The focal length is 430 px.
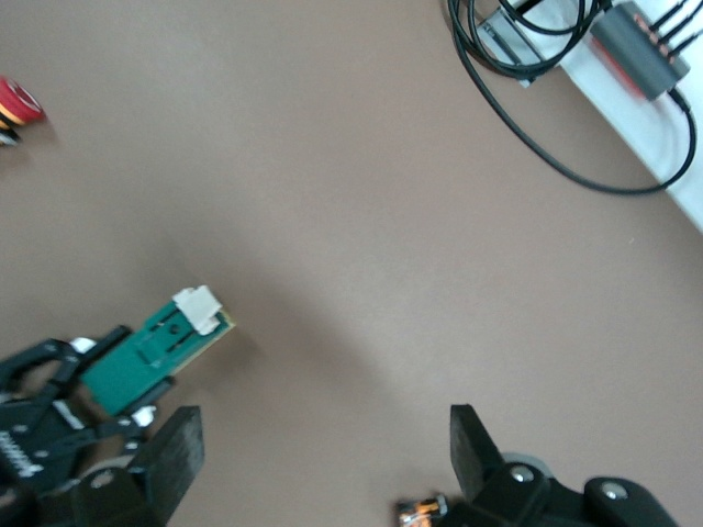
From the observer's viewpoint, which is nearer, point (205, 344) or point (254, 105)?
point (205, 344)

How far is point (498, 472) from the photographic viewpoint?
0.107 metres

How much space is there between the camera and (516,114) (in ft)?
1.344

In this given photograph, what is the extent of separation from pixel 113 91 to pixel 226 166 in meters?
0.131

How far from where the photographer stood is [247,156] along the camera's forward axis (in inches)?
15.65

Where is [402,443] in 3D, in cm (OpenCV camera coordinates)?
(4.3, 15.9, 37.8)

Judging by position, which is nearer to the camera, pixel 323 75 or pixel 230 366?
pixel 230 366

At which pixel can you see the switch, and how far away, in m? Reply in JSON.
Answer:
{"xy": [155, 349], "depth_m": 0.346}

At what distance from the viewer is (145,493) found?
11.3 cm

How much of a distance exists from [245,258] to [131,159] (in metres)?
0.142

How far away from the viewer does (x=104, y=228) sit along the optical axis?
1.269ft

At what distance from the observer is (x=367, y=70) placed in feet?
1.341

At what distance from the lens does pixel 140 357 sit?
0.347 m

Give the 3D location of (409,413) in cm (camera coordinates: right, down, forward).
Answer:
(4.9, 13.3, 38.1)

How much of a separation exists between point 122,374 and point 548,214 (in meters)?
0.403

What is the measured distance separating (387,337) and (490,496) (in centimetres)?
29.0

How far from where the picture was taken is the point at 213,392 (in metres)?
0.377
